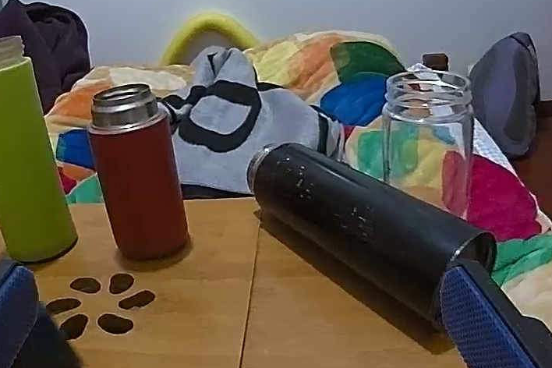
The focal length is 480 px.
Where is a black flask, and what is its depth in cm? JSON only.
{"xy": [363, 239], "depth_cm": 28.3}
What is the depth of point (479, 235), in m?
0.241
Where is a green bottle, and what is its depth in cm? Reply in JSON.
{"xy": [16, 153], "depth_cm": 34.9}
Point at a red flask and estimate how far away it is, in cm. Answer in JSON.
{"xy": [137, 185], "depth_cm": 34.5}
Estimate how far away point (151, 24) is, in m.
1.899
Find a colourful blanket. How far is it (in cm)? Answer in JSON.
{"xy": [324, 83], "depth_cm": 97.3}
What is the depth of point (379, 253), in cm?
27.1
